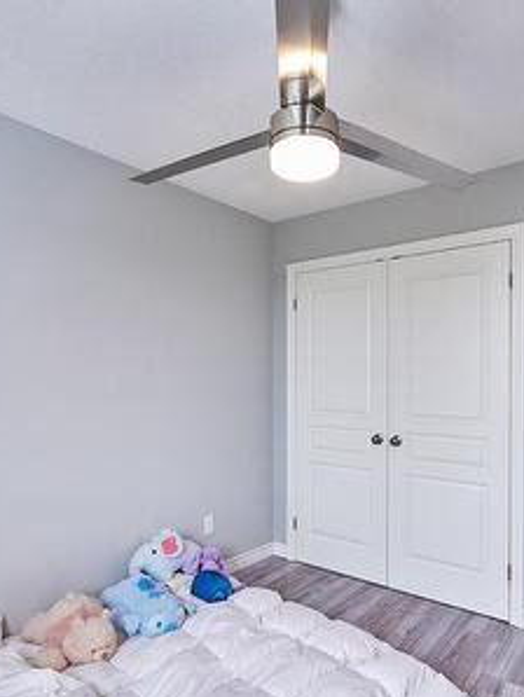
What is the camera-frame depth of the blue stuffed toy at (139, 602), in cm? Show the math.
Edge pixels: (128, 576), (164, 633)
Real size parallel to the image plane ≈ 31.3 cm
Size in pixels = √((164 − 128)² + (633 − 576)²) = 67 px
Focal length ≈ 500 px
Depth = focal length × real size / size in pixels = 500 × 31.3 / 67 = 233.6 cm
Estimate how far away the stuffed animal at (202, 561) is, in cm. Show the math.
Edge pixels: (181, 568), (228, 569)
Real size parallel to the image plane ≈ 26.0 cm
Size in pixels = √((228 − 181)² + (569 − 568)²) = 47 px
Depth = focal length × real size / size in pixels = 500 × 26.0 / 47 = 276.6 cm
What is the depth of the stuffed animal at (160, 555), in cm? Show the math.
Edge pixels: (131, 555), (199, 555)
Real size parallel to the image plane ≈ 35.3 cm
Size in pixels = 199 − 131 = 68 px
Depth = focal length × real size / size in pixels = 500 × 35.3 / 68 = 259.6 cm
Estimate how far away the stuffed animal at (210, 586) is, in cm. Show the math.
Edge pixels: (190, 588), (234, 588)
Real size parallel to the image plane ≈ 21.9 cm
Size in pixels = 234 − 190 = 44 px
Depth = focal length × real size / size in pixels = 500 × 21.9 / 44 = 248.9 cm
